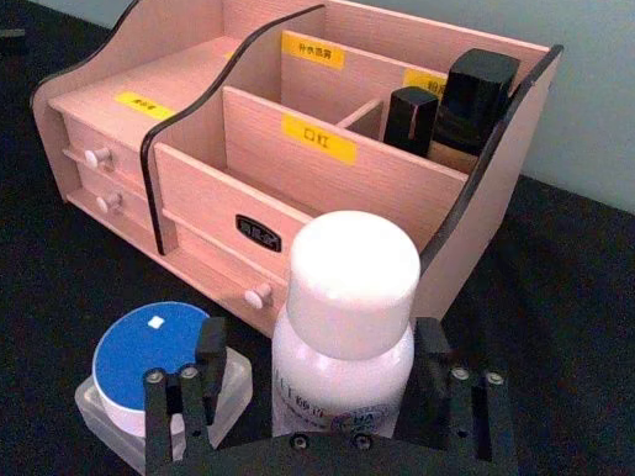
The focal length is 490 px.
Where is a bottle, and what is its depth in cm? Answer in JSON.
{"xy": [343, 334], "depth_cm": 12.5}
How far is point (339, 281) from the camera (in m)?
0.121
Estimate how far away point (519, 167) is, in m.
0.317
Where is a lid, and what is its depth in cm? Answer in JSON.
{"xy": [354, 263], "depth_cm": 12.5}
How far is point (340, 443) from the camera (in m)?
0.103
